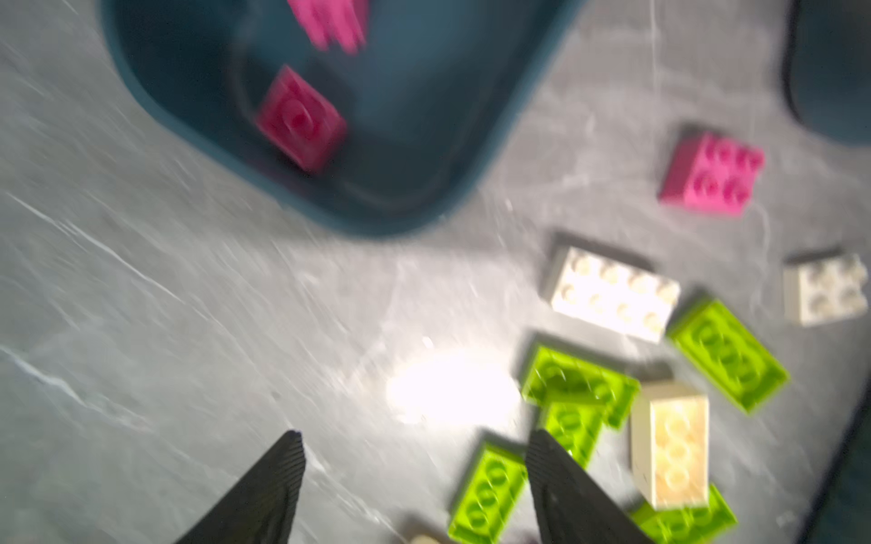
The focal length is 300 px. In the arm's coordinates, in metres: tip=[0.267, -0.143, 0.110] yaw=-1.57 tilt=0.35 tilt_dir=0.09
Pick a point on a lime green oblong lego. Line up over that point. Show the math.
Lime green oblong lego: pixel (558, 372)
Spot straight below the gripper: (422, 340)
Gap right in the picture ≈ 0.083 m
Gap up in the picture ≈ -0.015 m
Picture right, in the arm's axes = (cos(yaw), sin(yaw)) = (cos(-1.57), sin(-1.57)) = (0.001, -1.000)
Picture up, in the arm's axes = (-sin(yaw), cos(yaw)) = (1.000, 0.001)
Move = gap right × picture right + gap up × picture up = 0.083 × (0.001, -1.000) + (-0.015) × (1.000, 0.001) = (-0.015, -0.083) m
New position = tip + move = (0.267, -0.143) + (-0.015, -0.083) = (0.252, -0.226) m
Length of the move = √((-0.015)² + (-0.083)²) = 0.084 m
Lined up already (within 0.02 m)? 0.084 ≥ 0.02, so no
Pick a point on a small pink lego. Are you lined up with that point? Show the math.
Small pink lego: pixel (715, 168)
Spot straight below the gripper: (422, 340)
Gap right in the picture ≈ 0.152 m
Gap up in the picture ≈ 0.094 m
Picture right, in the arm's axes = (cos(yaw), sin(yaw)) = (cos(-1.57), sin(-1.57)) = (0.001, -1.000)
Picture up, in the arm's axes = (-sin(yaw), cos(yaw)) = (1.000, 0.001)
Move = gap right × picture right + gap up × picture up = 0.152 × (0.001, -1.000) + 0.094 × (1.000, 0.001) = (0.094, -0.152) m
New position = tip + move = (0.267, -0.143) + (0.094, -0.152) = (0.361, -0.295) m
Length of the move = √(0.094² + (-0.152)²) = 0.179 m
Lined up (within 0.02 m)? 0.179 ≥ 0.02, so no
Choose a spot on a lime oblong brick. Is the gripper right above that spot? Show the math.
Lime oblong brick: pixel (709, 333)
Spot straight below the gripper: (422, 340)
Gap right in the picture ≈ 0.170 m
Gap up in the picture ≈ 0.009 m
Picture right, in the arm's axes = (cos(yaw), sin(yaw)) = (cos(-1.57), sin(-1.57)) = (0.001, -1.000)
Picture up, in the arm's axes = (-sin(yaw), cos(yaw)) = (1.000, 0.001)
Move = gap right × picture right + gap up × picture up = 0.170 × (0.001, -1.000) + 0.009 × (1.000, 0.001) = (0.009, -0.170) m
New position = tip + move = (0.267, -0.143) + (0.009, -0.170) = (0.276, -0.313) m
Length of the move = √(0.009² + (-0.170)²) = 0.170 m
Lined up (within 0.02 m)? 0.170 ≥ 0.02, so no
